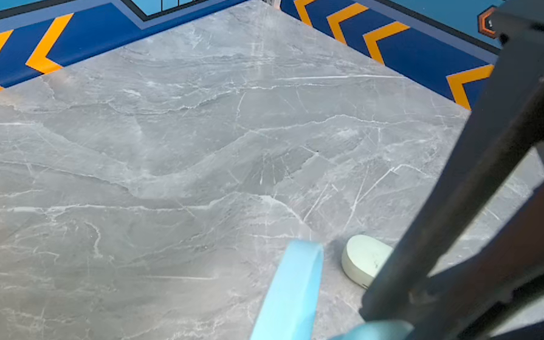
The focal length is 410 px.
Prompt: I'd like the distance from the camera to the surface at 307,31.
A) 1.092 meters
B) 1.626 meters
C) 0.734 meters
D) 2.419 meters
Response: C

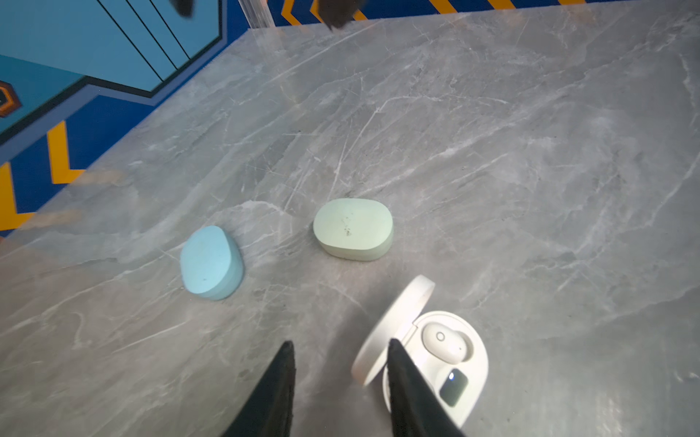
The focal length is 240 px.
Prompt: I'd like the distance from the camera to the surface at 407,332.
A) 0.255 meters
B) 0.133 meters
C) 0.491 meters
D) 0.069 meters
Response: B

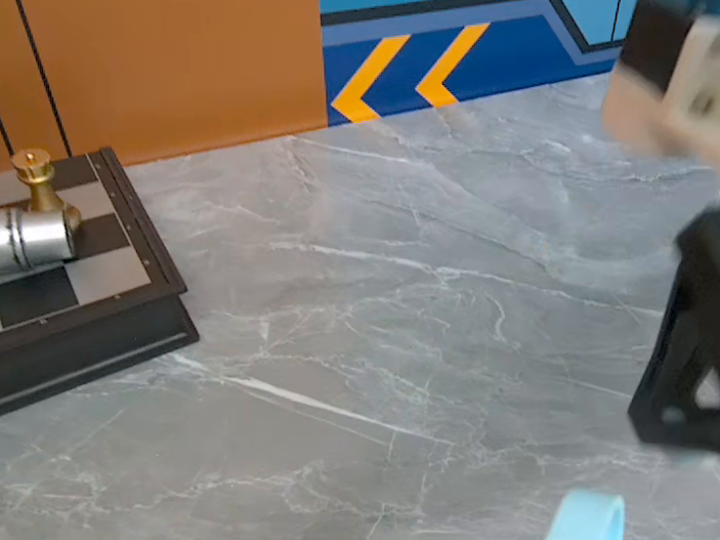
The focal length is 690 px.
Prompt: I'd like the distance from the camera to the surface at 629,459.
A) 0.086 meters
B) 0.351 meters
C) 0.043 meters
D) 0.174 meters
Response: B

